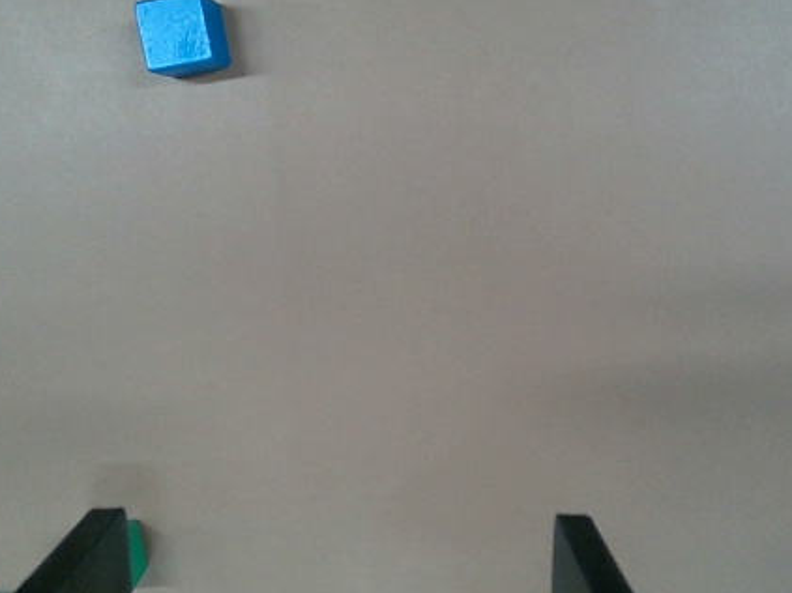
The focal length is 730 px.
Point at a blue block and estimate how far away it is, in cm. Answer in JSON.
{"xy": [182, 34], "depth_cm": 50.6}
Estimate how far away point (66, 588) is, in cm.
12.1
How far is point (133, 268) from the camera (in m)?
0.589
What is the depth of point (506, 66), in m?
0.549
